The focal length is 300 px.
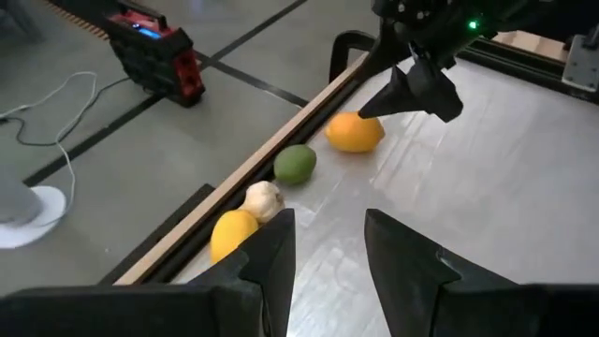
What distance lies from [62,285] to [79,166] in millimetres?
575

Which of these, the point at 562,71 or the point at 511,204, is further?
the point at 562,71

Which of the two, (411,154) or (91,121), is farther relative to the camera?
(91,121)

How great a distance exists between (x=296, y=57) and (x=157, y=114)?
0.95 metres

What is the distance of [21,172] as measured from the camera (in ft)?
4.61

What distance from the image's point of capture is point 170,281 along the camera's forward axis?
314 millimetres

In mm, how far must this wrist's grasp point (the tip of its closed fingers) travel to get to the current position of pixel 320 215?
257

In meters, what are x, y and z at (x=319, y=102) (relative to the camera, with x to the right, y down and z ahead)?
(0.027, -0.107, 0.468)

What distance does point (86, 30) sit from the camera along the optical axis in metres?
2.17

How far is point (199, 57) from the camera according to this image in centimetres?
201.8

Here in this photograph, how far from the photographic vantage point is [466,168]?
409mm

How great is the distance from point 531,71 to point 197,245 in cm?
61.1

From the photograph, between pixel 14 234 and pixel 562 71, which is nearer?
pixel 562 71

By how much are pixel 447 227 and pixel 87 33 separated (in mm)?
2694

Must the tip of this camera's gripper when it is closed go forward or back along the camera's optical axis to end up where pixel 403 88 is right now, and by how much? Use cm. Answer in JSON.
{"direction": "forward", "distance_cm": 19.0}

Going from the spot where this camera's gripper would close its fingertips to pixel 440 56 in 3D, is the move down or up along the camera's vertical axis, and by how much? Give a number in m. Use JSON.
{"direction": "up", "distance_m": 0.121}

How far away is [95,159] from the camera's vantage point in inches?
57.45

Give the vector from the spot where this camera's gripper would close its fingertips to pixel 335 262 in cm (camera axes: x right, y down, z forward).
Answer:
(2.6, 7.9, 22.0)

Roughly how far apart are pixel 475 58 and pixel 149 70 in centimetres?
158.5

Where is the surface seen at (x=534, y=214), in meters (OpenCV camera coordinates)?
(0.285, 0.053, 0.367)

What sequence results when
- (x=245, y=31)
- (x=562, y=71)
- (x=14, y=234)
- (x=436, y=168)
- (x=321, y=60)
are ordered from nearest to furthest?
(x=436, y=168) → (x=562, y=71) → (x=14, y=234) → (x=321, y=60) → (x=245, y=31)

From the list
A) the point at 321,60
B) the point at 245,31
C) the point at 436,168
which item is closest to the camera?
the point at 436,168

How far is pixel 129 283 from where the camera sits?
297 millimetres

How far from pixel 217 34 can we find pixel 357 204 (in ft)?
7.30

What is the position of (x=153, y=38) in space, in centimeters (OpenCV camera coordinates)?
(-69.8, -62.2, 140.5)

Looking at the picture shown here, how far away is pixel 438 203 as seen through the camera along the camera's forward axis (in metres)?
0.38

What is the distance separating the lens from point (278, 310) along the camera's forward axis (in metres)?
0.07
